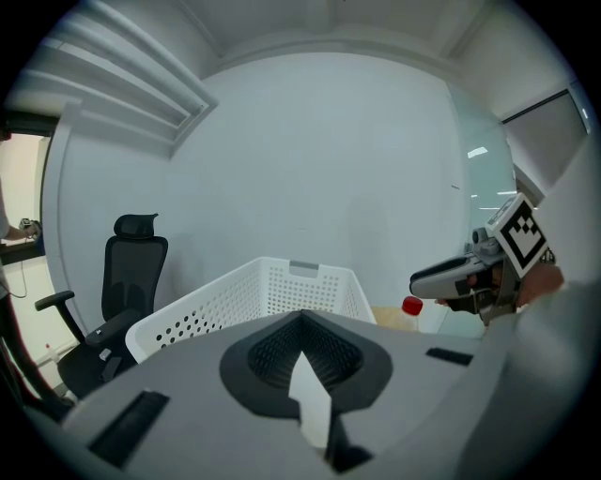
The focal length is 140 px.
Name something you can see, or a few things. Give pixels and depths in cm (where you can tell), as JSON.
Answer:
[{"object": "bottle", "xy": [413, 308]}, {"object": "basket", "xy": [264, 295], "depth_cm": 39.4}]

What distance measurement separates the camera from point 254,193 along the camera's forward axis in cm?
84.5

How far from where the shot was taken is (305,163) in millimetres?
786

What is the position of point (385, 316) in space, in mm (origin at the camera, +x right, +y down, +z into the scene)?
(331, 298, 470)

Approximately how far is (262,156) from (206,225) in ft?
2.059

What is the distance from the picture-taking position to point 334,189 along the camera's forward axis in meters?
0.783

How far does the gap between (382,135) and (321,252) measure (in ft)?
2.782

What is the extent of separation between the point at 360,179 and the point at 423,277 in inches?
29.90

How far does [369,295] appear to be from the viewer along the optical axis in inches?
32.39

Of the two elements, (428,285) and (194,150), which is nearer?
(428,285)

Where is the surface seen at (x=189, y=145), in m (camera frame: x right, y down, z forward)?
(-0.935, -0.797, 0.866)

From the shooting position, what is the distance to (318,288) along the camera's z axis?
0.367 m

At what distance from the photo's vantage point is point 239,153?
2.707ft

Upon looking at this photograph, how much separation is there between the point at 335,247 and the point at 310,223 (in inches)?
8.17

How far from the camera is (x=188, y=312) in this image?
160 mm

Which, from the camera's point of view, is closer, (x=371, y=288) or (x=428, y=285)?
(x=428, y=285)

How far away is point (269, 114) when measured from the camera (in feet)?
2.524

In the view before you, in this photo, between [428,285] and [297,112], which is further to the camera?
[297,112]
